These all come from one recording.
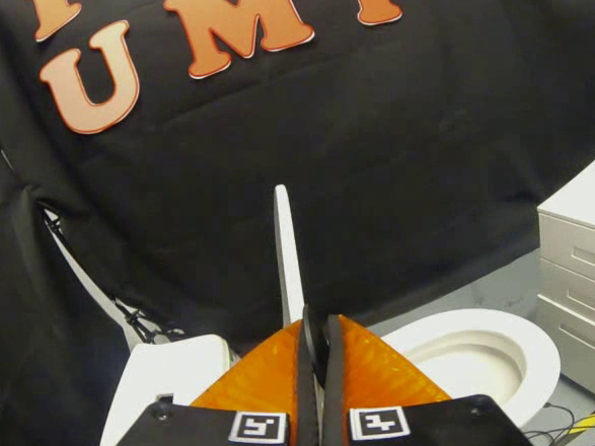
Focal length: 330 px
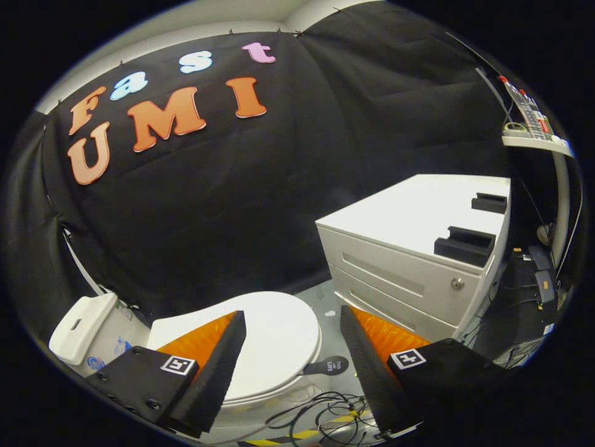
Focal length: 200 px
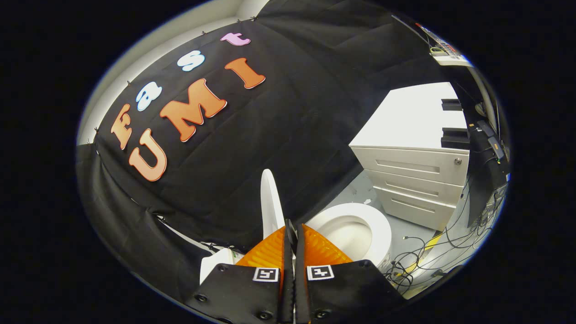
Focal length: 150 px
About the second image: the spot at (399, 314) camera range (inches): 14.3
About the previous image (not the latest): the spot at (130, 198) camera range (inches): 29.7
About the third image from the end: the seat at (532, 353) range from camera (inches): 16.6
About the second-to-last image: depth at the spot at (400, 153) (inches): 37.4
